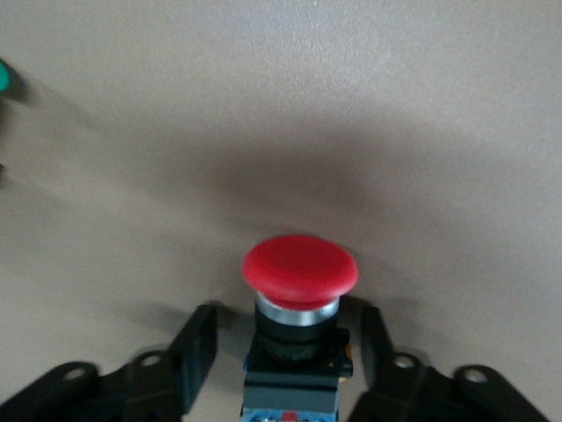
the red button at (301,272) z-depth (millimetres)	124
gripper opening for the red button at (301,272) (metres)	0.04
